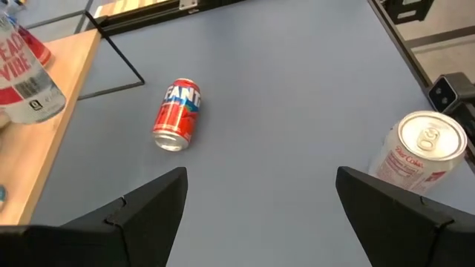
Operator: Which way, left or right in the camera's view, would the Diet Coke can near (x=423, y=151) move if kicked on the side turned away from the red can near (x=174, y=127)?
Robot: Left
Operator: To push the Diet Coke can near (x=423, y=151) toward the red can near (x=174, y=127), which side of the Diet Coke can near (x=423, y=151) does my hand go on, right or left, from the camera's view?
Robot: Right
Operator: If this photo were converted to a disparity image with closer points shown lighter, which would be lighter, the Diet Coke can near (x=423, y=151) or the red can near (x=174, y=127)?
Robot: The Diet Coke can
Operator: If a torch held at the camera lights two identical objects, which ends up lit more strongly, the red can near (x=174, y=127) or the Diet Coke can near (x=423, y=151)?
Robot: The Diet Coke can
